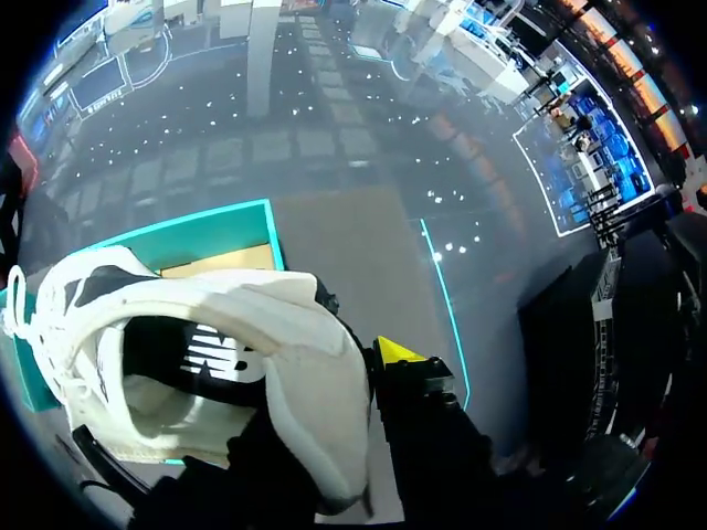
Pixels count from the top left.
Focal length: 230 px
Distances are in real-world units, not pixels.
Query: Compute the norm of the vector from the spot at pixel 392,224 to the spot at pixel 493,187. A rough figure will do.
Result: 44 cm
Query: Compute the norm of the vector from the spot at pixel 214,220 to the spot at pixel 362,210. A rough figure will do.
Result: 29 cm
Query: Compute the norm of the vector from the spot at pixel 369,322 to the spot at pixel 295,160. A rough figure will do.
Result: 35 cm
